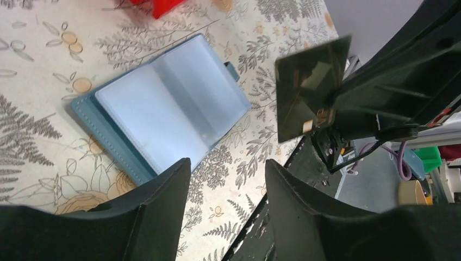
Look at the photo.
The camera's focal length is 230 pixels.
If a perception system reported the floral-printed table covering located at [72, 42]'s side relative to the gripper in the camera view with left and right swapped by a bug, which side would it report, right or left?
right
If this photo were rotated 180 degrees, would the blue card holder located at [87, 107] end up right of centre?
yes
